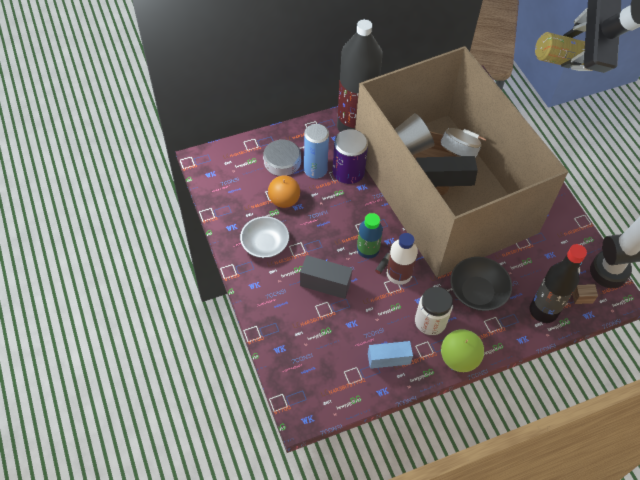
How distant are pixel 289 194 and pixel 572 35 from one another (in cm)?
71.1

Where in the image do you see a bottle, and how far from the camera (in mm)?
(558, 286), 1454 mm

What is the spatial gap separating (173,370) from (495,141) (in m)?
1.287

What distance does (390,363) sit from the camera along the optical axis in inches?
59.08

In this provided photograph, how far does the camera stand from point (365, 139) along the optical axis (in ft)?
5.507

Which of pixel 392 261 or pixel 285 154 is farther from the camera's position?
pixel 285 154

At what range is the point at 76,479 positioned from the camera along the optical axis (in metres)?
2.251

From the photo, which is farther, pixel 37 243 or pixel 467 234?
pixel 37 243

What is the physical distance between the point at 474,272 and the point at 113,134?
1.795 meters

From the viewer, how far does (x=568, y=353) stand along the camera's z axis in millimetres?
2501

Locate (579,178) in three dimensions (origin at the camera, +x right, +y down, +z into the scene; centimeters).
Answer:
(96.9, -23.0, 288.5)

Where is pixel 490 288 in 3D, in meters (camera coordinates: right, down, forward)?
(0.355, 0.101, 1.608)

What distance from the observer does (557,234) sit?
1689 mm

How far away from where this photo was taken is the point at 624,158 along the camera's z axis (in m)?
2.941

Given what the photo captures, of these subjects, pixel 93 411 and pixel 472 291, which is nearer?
pixel 472 291

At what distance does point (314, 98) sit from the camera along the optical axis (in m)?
1.948

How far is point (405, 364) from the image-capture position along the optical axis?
4.967 feet

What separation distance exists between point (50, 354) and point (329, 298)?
125.8 cm
